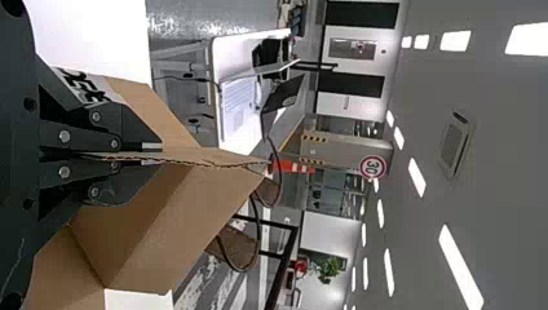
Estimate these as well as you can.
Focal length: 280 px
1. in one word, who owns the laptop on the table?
unknown
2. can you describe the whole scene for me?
the view is turned sideways and shows a large indoor space with a grey ceiling and bright strip lights. a dark gripper is holding the edge of an open cardboard box, and behind it there's a white table with a laptop on it. further back you can see a round speed-limit style sign, an orange cone-like object and a green plant.
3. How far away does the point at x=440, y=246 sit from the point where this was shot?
3.78 m
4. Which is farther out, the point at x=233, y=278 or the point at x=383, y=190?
The point at x=383, y=190
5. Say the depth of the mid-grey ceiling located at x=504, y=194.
2.58 m
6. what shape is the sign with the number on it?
the sign is round.
